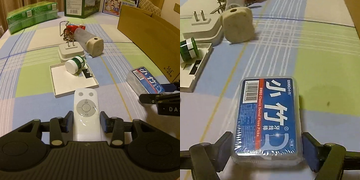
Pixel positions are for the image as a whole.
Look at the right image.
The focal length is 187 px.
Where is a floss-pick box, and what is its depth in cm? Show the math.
Position in the image: (267, 121)
Edge pixels: (235, 123), (300, 121)
Apparent size = sqrt((300 - 235)^2 + (123 - 121)^2) = 65 px
Physical size: about 4.8 cm
Distance = focal length * physical size / apparent size = 187 * 4.8 / 65 = 13.8 cm
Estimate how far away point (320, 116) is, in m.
0.185
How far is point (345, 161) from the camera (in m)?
0.084
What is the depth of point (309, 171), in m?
0.152
